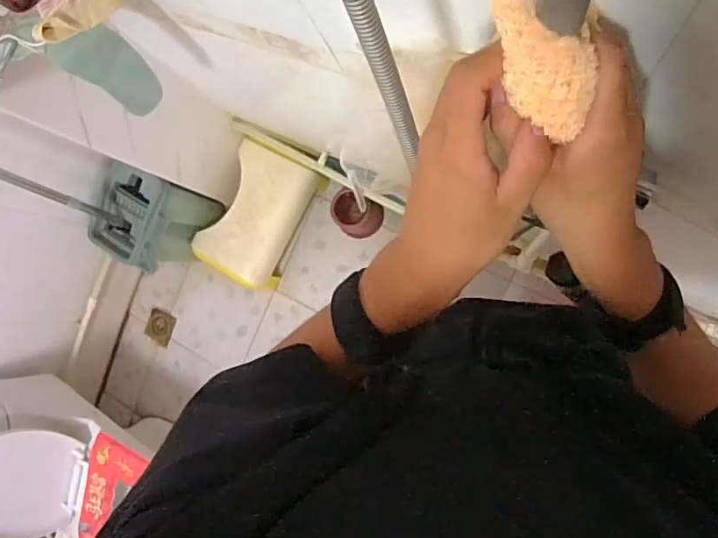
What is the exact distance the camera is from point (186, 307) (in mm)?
1705

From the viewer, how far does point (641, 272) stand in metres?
0.295

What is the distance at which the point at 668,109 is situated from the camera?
0.328 meters

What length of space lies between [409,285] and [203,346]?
1.473 meters

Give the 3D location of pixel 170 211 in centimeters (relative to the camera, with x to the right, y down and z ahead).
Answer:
(-49.4, -14.7, 134.6)

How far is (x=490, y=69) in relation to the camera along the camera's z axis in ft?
0.821

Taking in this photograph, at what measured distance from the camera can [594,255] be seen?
0.944ft

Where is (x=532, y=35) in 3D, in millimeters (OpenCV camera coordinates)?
(78, -106, 220)

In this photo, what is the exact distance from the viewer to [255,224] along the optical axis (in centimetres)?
145.2

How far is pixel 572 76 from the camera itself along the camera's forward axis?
0.738 feet

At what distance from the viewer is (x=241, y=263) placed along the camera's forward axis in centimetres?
143.4

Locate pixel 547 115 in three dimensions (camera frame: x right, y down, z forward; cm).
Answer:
(8.9, -7.3, 23.9)

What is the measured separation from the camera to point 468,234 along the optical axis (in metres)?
0.277
